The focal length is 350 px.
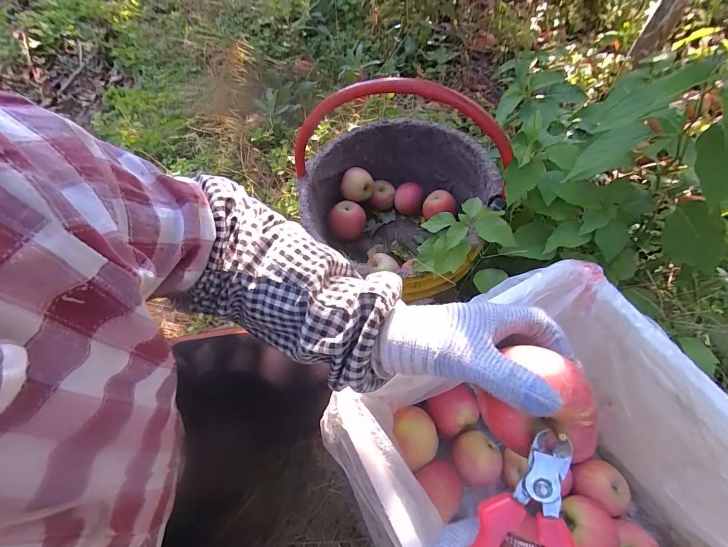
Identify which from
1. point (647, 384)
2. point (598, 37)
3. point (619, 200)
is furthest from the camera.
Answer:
point (598, 37)

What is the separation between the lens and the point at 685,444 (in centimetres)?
39.5

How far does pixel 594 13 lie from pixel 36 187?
1.768 meters

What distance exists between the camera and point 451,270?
48.8cm

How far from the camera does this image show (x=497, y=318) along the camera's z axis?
0.250 m

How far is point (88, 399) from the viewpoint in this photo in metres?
0.177

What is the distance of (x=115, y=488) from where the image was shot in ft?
0.677

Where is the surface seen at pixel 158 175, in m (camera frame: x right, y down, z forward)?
(-0.160, -0.076, 0.269)

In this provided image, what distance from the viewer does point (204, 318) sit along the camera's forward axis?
723mm

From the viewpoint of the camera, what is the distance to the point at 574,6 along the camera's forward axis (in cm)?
127.1

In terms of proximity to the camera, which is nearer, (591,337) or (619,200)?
(591,337)

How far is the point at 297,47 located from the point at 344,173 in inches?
25.90

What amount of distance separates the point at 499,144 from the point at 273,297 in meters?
0.423

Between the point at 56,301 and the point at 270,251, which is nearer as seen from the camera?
the point at 56,301

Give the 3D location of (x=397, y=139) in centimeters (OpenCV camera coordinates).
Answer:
(7.6, -30.0, 77.5)

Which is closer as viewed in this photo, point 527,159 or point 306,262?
point 306,262

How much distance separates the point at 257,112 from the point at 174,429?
93.1 cm

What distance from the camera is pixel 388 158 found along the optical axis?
80.6cm

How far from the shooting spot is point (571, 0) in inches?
49.35

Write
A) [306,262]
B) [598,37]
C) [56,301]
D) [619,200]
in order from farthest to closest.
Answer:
[598,37]
[619,200]
[306,262]
[56,301]

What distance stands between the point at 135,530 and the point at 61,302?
172 mm

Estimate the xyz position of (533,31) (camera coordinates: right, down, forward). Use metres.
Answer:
(0.579, -0.824, 1.175)

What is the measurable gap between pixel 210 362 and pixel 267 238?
0.671 ft
